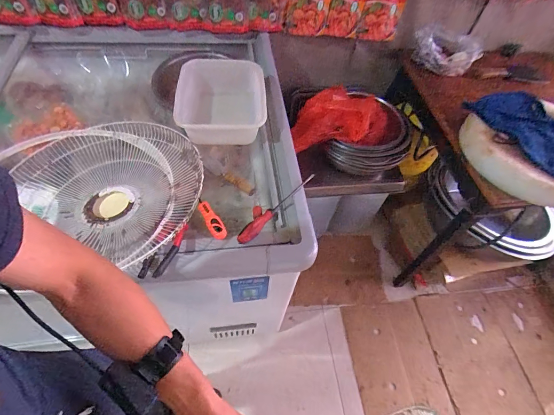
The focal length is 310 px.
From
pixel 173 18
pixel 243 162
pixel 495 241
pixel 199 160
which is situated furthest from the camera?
pixel 495 241

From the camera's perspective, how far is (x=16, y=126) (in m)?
0.841

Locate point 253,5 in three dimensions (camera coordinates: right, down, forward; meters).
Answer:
(-0.084, -0.733, 1.120)

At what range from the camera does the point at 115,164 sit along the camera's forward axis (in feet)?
2.553

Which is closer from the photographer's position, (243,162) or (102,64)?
(243,162)

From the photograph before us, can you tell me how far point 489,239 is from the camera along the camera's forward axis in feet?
4.105

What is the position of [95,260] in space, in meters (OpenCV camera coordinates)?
(-0.226, 0.065, 0.385)

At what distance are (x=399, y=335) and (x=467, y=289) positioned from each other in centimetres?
42.4

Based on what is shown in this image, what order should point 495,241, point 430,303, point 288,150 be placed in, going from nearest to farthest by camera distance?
1. point 288,150
2. point 495,241
3. point 430,303

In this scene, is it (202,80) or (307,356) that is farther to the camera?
(307,356)

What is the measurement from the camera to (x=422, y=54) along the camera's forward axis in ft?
3.917

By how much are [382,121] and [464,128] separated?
281 millimetres

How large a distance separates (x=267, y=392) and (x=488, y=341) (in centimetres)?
96.3

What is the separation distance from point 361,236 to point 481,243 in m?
0.510

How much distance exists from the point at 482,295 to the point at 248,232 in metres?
1.314

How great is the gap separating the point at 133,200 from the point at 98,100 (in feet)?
2.221

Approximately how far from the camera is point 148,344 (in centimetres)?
39.7

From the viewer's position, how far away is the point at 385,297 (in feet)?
4.662

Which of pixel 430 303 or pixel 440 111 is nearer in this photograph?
pixel 440 111

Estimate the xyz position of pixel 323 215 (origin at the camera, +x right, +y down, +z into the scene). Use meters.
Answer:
(0.202, 0.034, 1.354)

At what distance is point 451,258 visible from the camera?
1.434m

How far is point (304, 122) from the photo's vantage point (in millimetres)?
1188

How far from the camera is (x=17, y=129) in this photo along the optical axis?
0.842 meters
